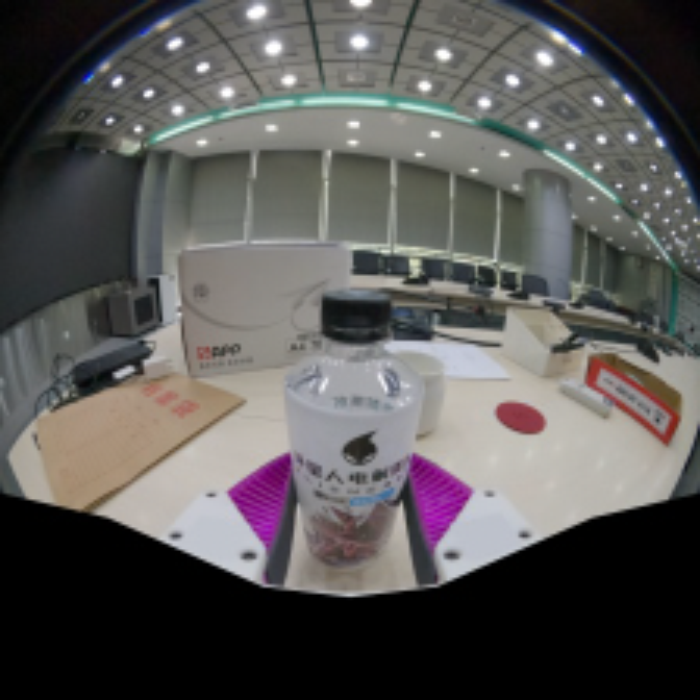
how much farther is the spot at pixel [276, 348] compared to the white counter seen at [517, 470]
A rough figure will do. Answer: roughly 236 millimeters
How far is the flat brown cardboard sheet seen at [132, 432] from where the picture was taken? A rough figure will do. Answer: roughly 258 millimeters
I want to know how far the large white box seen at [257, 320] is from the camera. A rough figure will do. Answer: roughly 452 millimeters
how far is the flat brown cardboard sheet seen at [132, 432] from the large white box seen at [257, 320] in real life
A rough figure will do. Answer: roughly 282 millimeters
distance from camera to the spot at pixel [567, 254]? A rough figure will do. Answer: roughly 3393 millimeters
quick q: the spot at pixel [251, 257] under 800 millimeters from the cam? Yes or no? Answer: yes
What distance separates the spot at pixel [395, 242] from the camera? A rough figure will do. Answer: roughly 5177 millimeters
